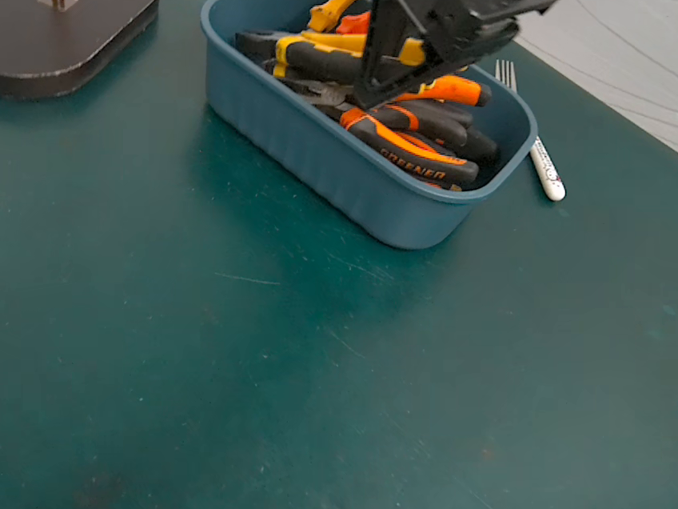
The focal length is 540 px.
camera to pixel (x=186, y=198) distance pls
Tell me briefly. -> I'd say 358 millimeters.
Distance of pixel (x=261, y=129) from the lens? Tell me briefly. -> Maybe 389 millimeters.
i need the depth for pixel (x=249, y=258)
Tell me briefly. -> Depth: 344 millimeters.
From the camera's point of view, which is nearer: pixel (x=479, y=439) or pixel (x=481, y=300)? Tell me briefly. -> Pixel (x=479, y=439) sits closer.
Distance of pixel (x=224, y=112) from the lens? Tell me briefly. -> About 406 millimeters.
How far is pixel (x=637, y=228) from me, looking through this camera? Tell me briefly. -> That's 498 millimeters.
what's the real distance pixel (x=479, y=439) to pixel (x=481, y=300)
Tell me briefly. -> About 101 millimeters, straight-line.
